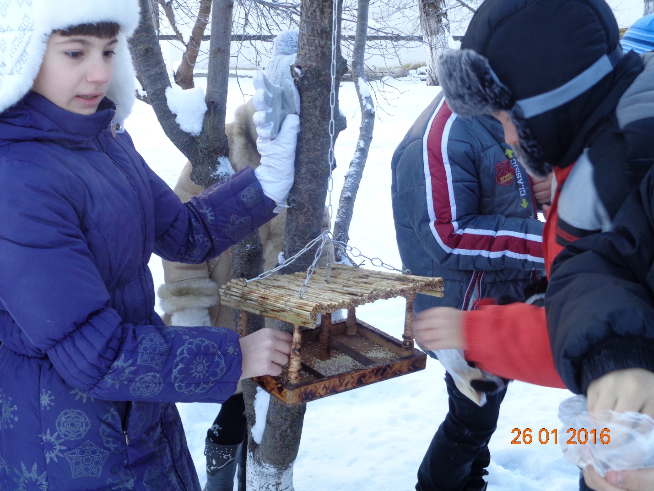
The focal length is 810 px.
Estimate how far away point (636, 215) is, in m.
0.97
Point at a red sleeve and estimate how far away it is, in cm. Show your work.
Location: (511, 344)
Opposite edges: (466, 312), (565, 387)
Span in the image = √((565 - 466)² + (387 - 312)²) = 124 px
True span ≈ 17.3 cm
Depth = focal length × true span / span in the image = 810 × 17.3 / 124 = 113.0 cm
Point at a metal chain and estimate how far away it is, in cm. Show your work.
Location: (292, 257)
Opposite edges: (246, 282), (331, 232)
Span in the image = √((331 - 246)² + (282 - 232)²) = 99 px
True span ≈ 16.4 cm
Depth = focal length × true span / span in the image = 810 × 16.4 / 99 = 134.2 cm
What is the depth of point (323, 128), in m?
1.43
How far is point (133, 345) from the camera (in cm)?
115.0
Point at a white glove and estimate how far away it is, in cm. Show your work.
Location: (276, 135)
Opposite edges: (262, 73), (278, 204)
Span in the image = √((278 - 262)² + (204 - 73)²) = 132 px
True span ≈ 23.4 cm
Depth = focal length × true span / span in the image = 810 × 23.4 / 132 = 143.6 cm
